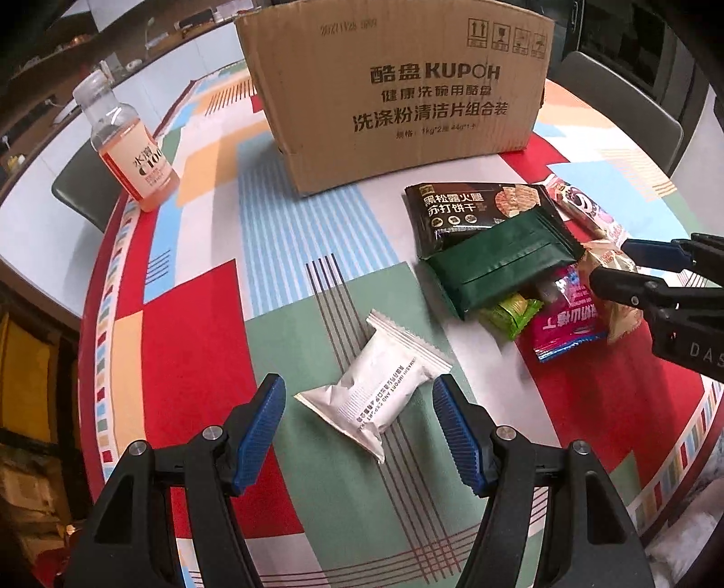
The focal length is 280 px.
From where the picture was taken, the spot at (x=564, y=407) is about 12cm away.
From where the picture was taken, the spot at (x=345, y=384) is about 12cm away.
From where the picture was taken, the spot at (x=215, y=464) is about 6cm away.
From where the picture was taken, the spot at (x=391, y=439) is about 13cm away.
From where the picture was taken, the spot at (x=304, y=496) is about 12cm away.
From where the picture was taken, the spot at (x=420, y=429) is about 13cm away.
